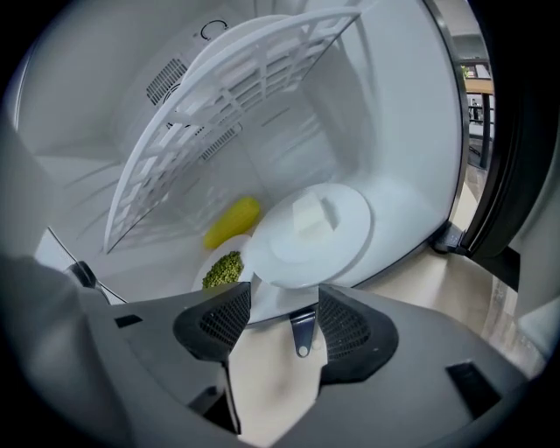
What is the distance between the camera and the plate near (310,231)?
132 mm
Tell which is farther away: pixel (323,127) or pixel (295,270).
pixel (323,127)
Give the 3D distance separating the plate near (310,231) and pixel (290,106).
205 mm
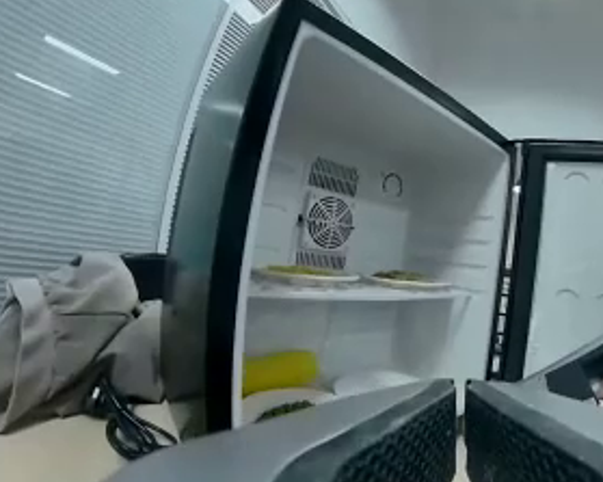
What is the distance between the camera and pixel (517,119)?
2258 mm
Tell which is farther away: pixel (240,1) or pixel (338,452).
pixel (240,1)
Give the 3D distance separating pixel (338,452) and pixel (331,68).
332 mm
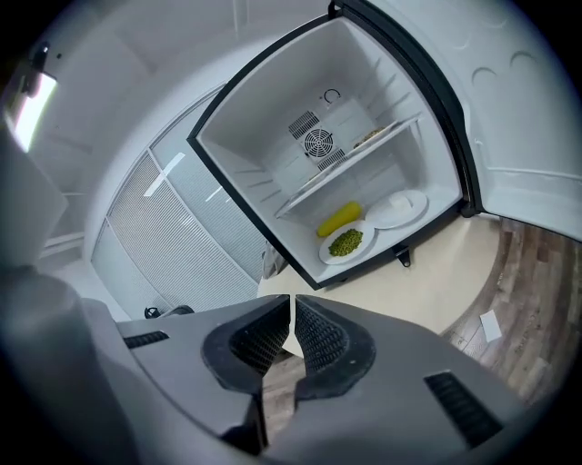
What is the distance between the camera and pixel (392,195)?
330 mm
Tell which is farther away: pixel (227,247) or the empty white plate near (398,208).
pixel (227,247)
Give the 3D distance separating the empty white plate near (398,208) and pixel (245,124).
405 mm
